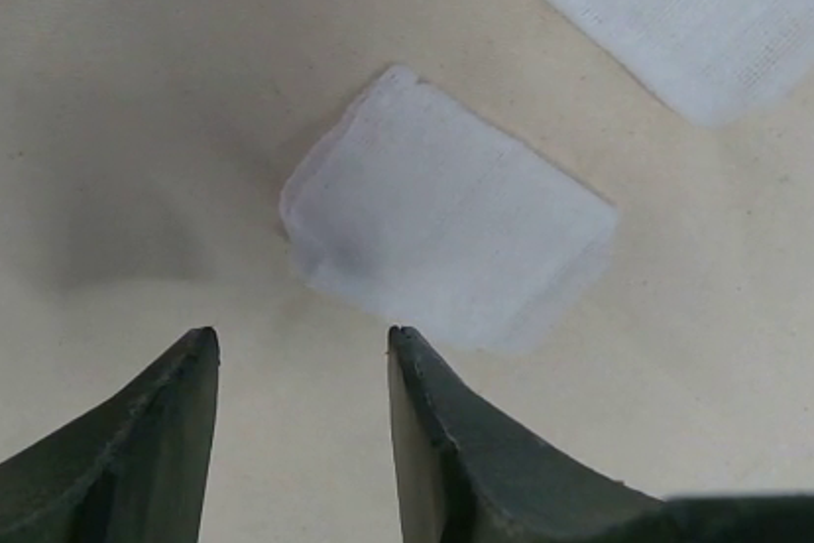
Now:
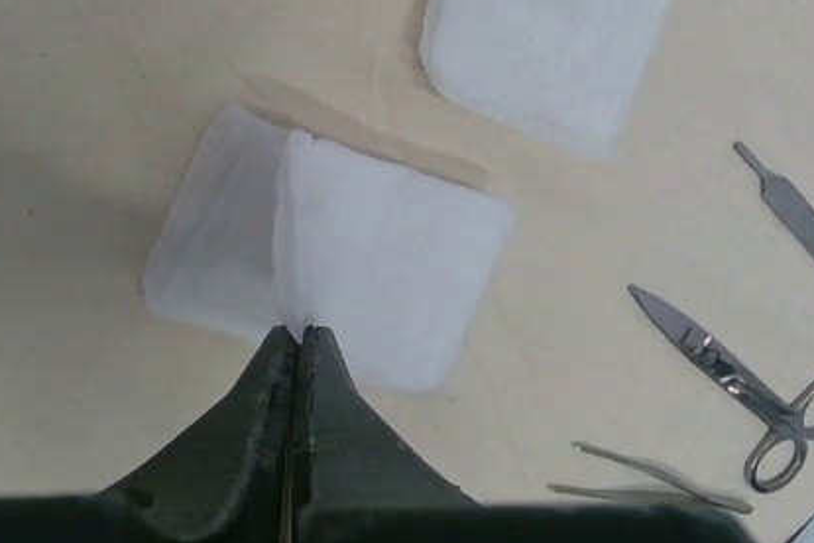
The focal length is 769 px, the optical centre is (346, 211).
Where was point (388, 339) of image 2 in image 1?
[743, 70]
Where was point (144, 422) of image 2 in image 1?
[424, 103]
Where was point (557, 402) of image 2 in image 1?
out of view
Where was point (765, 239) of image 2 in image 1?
out of view
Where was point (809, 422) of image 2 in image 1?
out of view
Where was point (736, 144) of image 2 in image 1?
out of view
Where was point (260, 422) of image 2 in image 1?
on the gripper
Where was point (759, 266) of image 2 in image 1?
out of view
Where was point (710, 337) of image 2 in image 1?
out of view
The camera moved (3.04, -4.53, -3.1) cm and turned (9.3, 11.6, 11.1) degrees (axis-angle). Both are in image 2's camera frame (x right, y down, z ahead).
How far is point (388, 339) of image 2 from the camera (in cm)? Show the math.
Match in image 1: (743, 70)
Lens distortion: small
Without the rotation = (743, 70) rotated by (-9.3, -11.6, -11.1) degrees = (538, 149)
Disparity in y = 149 - 339 = -190 px
Pixels from centre = 149 - 211 = -62 px
Depth = (focal length * move down - pixels from centre * move ahead) / disparity = (769 * (-4.53) - (-62) * (-3.1)) / (-190) = (-3483.57 - 192.2) / (-190) = -3675.77 / (-190) = 19.3 cm
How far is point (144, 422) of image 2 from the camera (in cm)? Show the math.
Match in image 1: (424, 103)
Lens distortion: small
Without the rotation = (424, 103) rotated by (-9.3, -11.6, -11.1) degrees = (258, 230)
Disparity in y = 230 - 422 = -192 px
Pixels from centre = 230 - 211 = 19 px
Depth = (focal length * move down - pixels from centre * move ahead) / disparity = (769 * (-4.53) - 19 * (-3.1)) / (-192) = (-3483.57 - (-58.9)) / (-192) = -3424.67 / (-192) = 17.8 cm
